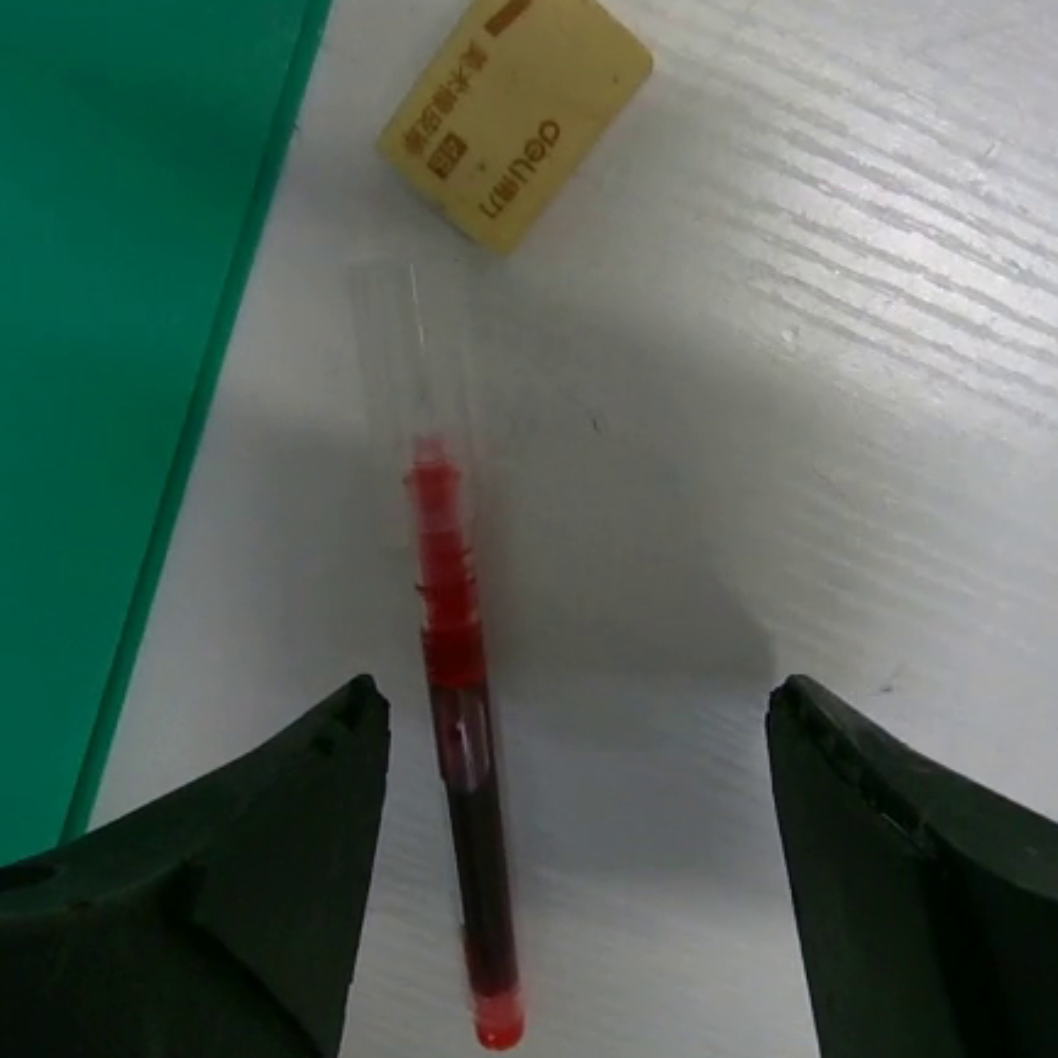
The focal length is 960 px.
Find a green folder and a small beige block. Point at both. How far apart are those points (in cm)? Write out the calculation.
Green folder: at (42, 140), depth ≈ 13.3 cm
Small beige block: at (536, 72), depth ≈ 12.0 cm
Offset in the image plane ≈ 7.0 cm
Depth offset = 13.3 - 12.0 = 1.3 cm
Straight-line distance = sqrt(offset in the image plane^2 + depth offset^2) = sqrt(7.0^2 + 1.3^2) = 7.1 cm
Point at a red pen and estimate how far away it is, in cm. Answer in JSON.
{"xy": [411, 365], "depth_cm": 14.1}
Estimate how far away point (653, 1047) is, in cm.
18.1
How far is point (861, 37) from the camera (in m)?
0.124
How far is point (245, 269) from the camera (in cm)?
13.8
